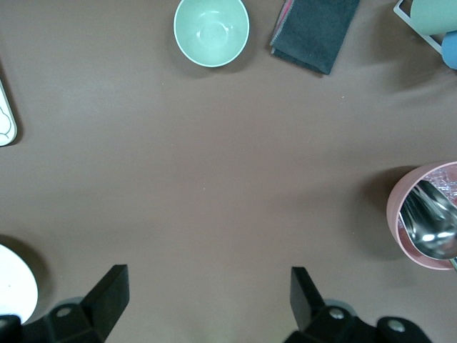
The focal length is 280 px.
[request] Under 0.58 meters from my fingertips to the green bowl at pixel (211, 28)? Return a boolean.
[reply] true
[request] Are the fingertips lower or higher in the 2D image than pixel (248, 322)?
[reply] higher
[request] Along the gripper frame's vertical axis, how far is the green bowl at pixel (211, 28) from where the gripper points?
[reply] 0.272 meters up
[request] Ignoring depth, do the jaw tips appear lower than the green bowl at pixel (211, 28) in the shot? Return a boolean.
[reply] true
